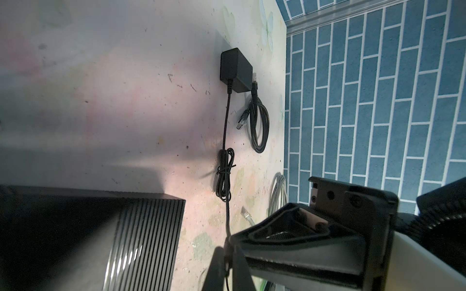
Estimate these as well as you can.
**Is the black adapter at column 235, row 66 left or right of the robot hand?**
Right

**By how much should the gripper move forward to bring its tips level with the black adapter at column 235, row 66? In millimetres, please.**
170 millimetres

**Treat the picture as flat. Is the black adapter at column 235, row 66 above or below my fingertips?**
Above

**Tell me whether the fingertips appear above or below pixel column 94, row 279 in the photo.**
Above

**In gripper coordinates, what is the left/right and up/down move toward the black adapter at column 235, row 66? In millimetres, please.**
14 millimetres to the right; 93 millimetres up

